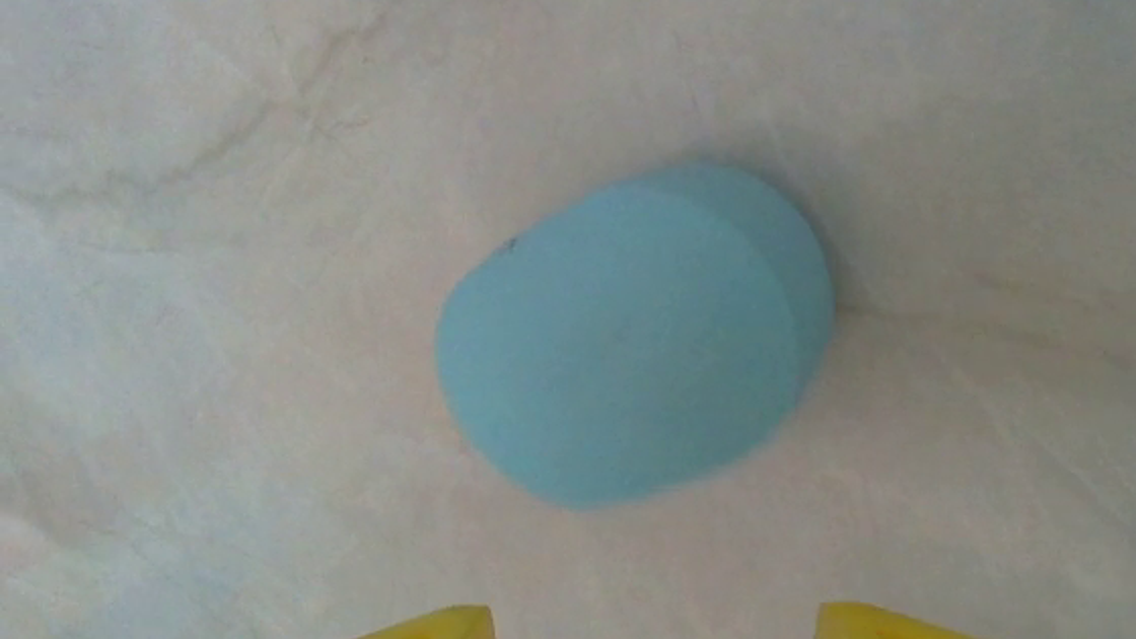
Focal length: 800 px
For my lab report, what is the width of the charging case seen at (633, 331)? About 3.8 centimeters.
